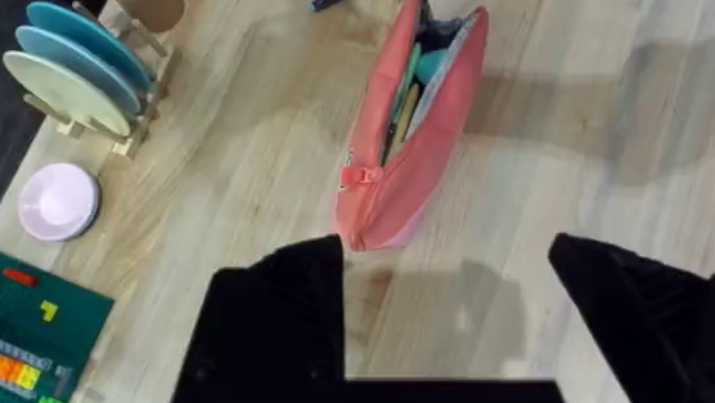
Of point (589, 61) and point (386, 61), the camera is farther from point (589, 61).
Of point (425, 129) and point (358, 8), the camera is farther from point (358, 8).
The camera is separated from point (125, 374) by 42.8 cm.
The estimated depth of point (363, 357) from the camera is 41.9 cm.
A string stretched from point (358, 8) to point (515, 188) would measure 24.8 cm.
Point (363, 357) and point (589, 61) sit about 36.0 cm from each other.
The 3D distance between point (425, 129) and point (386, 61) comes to 7.1 cm.
